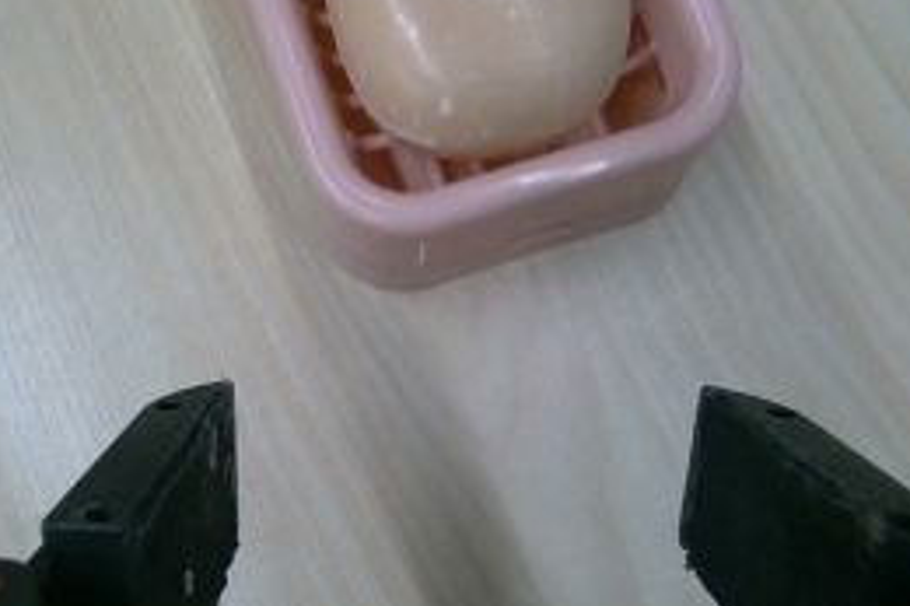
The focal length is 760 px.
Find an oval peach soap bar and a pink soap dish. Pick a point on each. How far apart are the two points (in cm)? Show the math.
Oval peach soap bar: at (477, 36), depth ≈ 13.1 cm
Pink soap dish: at (428, 218), depth ≈ 13.6 cm
Difference across the image ≈ 3.2 cm
Depth difference = 13.6 - 13.1 = 0.5 cm
Distance = √(difference across the image² + depth difference²) = √(3.2² + 0.5²) = 3.2 cm
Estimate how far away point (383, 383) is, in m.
0.165
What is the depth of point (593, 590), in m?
0.159
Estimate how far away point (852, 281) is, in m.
0.169
